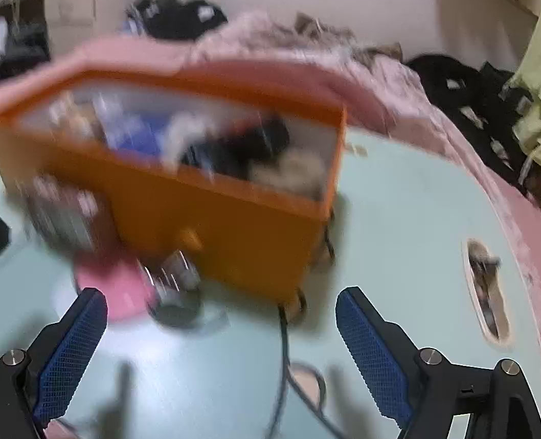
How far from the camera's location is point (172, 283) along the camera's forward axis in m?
0.141

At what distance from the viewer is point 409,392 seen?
6.4 centimetres

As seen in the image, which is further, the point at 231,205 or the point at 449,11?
the point at 449,11

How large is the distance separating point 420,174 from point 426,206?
0.186ft

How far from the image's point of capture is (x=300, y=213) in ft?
0.401

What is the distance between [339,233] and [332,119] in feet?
0.261

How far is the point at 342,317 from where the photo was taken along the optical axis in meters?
0.108

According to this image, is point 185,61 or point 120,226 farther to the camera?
point 185,61

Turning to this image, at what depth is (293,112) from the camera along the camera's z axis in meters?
0.218

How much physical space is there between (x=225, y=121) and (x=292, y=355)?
0.170 m

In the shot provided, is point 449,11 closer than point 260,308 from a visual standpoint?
No

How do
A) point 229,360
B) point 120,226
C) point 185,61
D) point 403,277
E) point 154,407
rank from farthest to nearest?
point 185,61 → point 403,277 → point 120,226 → point 229,360 → point 154,407

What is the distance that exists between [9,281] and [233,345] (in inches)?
5.28

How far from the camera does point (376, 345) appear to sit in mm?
83

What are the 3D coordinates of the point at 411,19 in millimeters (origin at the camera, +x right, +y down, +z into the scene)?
(604, -778, 991)

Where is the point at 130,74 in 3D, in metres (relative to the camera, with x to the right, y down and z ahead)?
(-0.115, -0.123, 0.227)

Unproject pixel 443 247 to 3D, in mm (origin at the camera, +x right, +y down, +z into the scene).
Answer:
(135, 23, 218)

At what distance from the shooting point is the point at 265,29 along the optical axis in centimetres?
101.4

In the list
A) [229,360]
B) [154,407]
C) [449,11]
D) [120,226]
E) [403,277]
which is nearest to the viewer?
[154,407]

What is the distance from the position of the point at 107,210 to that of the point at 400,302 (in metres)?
0.174

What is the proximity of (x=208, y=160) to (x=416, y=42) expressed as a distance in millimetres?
1273

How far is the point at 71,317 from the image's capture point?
79mm

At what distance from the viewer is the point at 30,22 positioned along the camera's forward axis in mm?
1065
